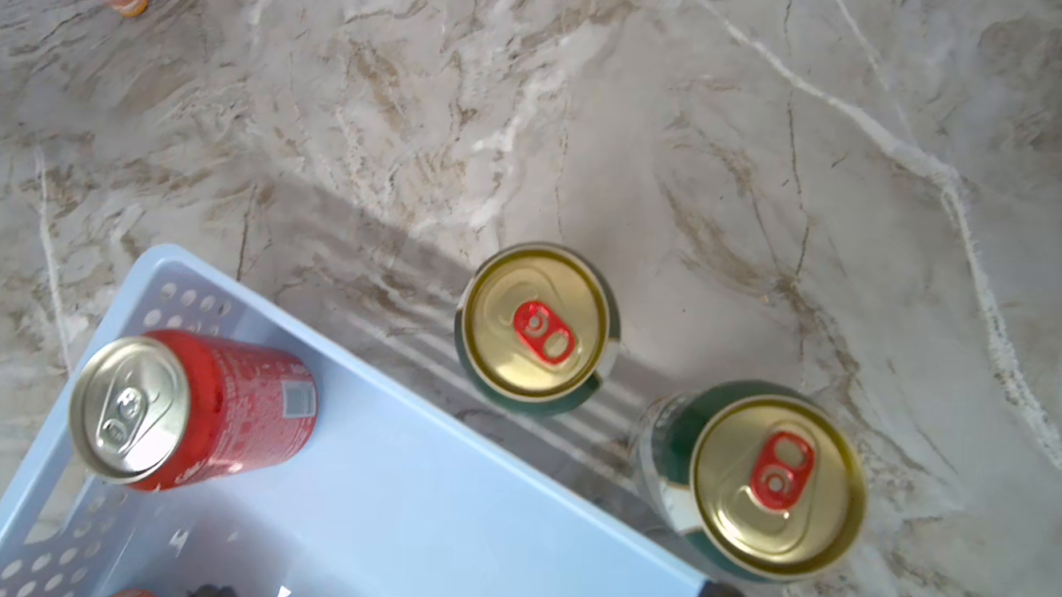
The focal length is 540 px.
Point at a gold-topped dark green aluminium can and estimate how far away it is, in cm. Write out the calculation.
Pixel: (535, 326)
Opposite edges: (500, 405), (575, 253)
Apparent span = √((575 − 500)² + (405 − 253)²) = 169 px
Physical span ≈ 6.0 cm
Distance = focal length × physical span ÷ apparent span = 540 × 6.0 ÷ 169 = 19.2 cm
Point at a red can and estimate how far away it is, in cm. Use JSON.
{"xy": [188, 406], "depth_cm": 21.7}
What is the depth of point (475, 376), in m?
0.21
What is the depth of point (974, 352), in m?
0.27
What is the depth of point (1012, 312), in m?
0.27
